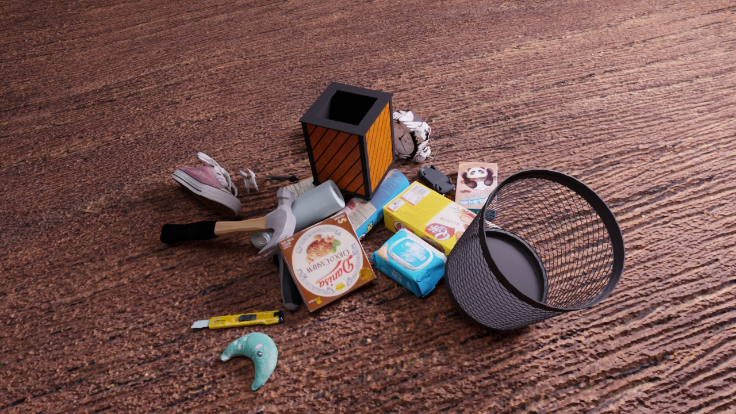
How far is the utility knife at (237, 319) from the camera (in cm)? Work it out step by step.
Edge pixels: (192, 324), (283, 317)
True span across the line of sight ≈ 17.4 cm
Apparent span = √((283 - 192)² + (324 - 317)²) = 91 px
Focal length ≈ 530 px
Depth = focal length × true span / apparent span = 530 × 17.4 / 91 = 101.3 cm
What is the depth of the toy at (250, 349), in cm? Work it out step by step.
Edge pixels: (233, 341), (269, 377)
True span across the line of sight ≈ 9.1 cm
Apparent span = √((269 - 233)² + (377 - 341)²) = 51 px
Depth = focal length × true span / apparent span = 530 × 9.1 / 51 = 94.6 cm
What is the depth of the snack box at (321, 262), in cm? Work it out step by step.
Edge pixels: (280, 271), (356, 235)
True span across the line of sight ≈ 16.1 cm
Apparent span = √((356 - 280)² + (271 - 235)²) = 84 px
Depth = focal length × true span / apparent span = 530 × 16.1 / 84 = 101.6 cm
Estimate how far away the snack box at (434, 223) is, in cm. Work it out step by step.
Edge pixels: (389, 201), (459, 239)
True span across the line of sight ≈ 16.2 cm
Apparent span = √((459 - 389)² + (239 - 201)²) = 80 px
Depth = focal length × true span / apparent span = 530 × 16.2 / 80 = 107.3 cm
